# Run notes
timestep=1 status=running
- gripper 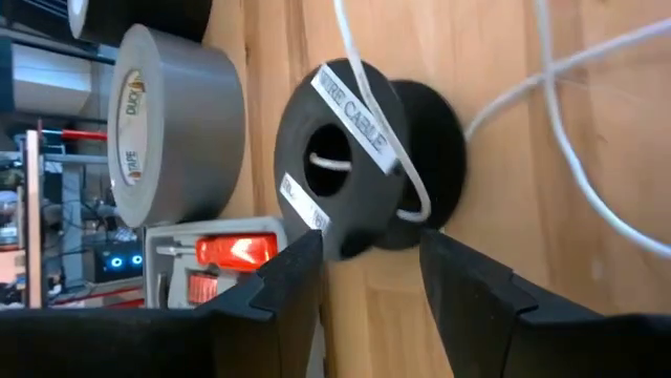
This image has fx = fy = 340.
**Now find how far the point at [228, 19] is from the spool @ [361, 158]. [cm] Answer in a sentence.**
A straight line from the spool @ [361, 158] to the point at [228, 19] would be 20.2 centimetres long.

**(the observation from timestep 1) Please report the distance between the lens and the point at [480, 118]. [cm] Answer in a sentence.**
The point at [480, 118] appears at a camera distance of 11.5 centimetres.

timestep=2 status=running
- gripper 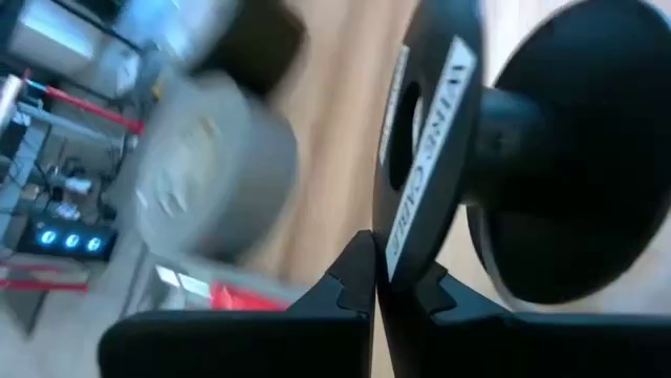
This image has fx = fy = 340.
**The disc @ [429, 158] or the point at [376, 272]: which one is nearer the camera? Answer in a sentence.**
The nearer to the camera, of the disc @ [429, 158] and the point at [376, 272], is the disc @ [429, 158].

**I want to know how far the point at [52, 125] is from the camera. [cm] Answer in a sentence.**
The distance from the camera to the point at [52, 125] is 254.7 centimetres.

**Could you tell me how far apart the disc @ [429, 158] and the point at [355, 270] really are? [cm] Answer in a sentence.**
Measured in 3D, the distance from the disc @ [429, 158] to the point at [355, 270] is 3.0 centimetres.

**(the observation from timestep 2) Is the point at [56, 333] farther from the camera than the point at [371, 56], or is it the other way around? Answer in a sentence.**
Between the point at [56, 333] and the point at [371, 56], the one lying at greater depth is the point at [56, 333].

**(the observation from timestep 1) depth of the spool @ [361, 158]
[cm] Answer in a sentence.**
In camera coordinates, the spool @ [361, 158] has a depth of 10.5 centimetres.

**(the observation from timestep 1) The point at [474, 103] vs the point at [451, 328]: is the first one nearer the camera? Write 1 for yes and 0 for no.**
0

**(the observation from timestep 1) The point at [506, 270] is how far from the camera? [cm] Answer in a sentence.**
The point at [506, 270] appears at a camera distance of 7.5 centimetres.

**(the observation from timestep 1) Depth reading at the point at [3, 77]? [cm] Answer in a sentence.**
The estimated depth of the point at [3, 77] from the camera is 227.4 centimetres.

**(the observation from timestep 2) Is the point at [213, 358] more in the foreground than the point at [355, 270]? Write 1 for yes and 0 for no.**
1

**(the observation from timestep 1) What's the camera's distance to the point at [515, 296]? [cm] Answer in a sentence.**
The point at [515, 296] has a depth from the camera of 6.3 centimetres.

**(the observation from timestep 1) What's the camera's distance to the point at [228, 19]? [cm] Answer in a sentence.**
The point at [228, 19] appears at a camera distance of 24.6 centimetres.

